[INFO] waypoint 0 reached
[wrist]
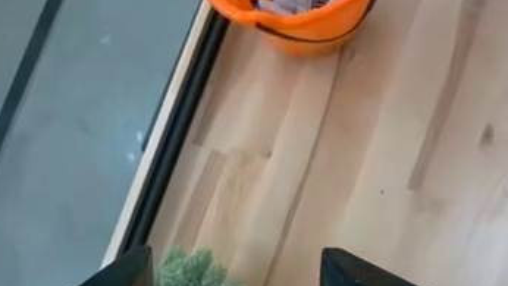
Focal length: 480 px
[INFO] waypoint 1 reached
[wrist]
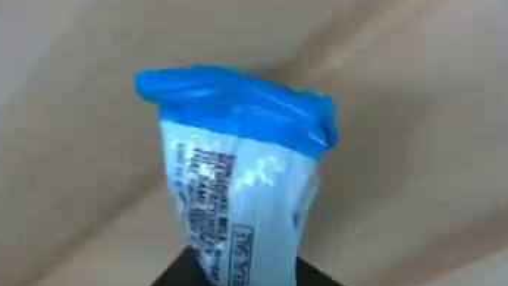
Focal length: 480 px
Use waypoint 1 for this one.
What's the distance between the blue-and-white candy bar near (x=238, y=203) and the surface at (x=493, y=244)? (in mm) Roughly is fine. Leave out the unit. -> 73
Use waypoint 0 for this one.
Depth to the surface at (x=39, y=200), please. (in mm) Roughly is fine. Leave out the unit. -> 1535
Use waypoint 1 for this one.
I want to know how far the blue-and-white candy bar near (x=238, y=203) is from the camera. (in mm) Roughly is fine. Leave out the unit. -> 77
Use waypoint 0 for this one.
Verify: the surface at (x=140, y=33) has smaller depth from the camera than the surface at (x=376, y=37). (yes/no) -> No.
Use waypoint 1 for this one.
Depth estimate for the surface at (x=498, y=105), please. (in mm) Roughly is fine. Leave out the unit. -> 93
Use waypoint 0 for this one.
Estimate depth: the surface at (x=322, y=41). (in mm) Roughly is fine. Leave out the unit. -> 423
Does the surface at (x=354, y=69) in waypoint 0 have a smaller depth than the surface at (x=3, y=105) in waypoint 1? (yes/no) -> No.
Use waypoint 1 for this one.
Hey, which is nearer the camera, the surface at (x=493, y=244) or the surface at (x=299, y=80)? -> surface at (x=299, y=80)
